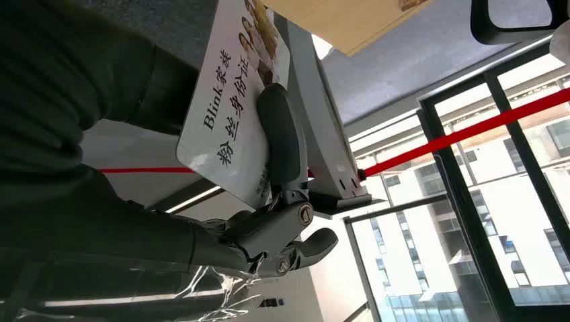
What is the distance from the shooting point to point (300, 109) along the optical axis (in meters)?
1.268

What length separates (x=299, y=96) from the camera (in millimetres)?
1269

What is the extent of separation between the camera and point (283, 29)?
1293 mm

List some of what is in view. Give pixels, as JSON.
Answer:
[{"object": "ID card", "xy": [232, 100]}]
